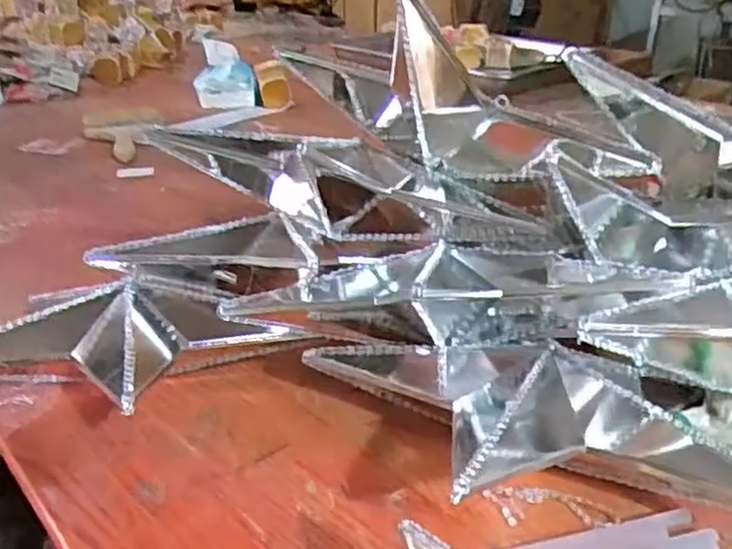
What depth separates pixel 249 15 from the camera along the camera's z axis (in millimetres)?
2466

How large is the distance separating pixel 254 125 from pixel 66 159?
28.1 centimetres

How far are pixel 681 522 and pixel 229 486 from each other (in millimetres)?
242

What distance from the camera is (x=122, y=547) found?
37.0 centimetres

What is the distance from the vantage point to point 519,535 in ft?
1.280

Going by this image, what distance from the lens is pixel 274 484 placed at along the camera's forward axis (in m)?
0.419

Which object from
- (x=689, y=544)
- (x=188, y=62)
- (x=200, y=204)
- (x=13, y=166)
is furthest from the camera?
(x=188, y=62)

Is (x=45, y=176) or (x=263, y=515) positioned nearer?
(x=263, y=515)

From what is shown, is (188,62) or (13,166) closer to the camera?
(13,166)

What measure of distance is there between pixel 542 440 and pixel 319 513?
13.9 cm

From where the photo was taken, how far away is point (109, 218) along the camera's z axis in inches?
30.25

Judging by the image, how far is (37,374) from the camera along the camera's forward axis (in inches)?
19.55

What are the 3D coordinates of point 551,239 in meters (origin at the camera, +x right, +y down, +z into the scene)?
(0.114, -0.022, 0.465)

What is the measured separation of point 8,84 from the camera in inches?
48.93

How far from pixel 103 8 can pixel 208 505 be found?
162.2cm

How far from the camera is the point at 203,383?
49.9cm

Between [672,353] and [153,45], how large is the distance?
4.412 feet

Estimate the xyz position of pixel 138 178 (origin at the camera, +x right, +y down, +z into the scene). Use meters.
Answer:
(-0.272, -0.114, 0.873)

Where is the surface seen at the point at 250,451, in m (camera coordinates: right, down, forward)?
(-0.070, 0.106, 0.441)

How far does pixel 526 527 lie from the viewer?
39.4cm

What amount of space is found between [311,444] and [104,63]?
114.9cm

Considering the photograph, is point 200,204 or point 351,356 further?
point 200,204

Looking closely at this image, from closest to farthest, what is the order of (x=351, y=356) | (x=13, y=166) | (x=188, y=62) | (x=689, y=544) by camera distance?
1. (x=689, y=544)
2. (x=351, y=356)
3. (x=13, y=166)
4. (x=188, y=62)
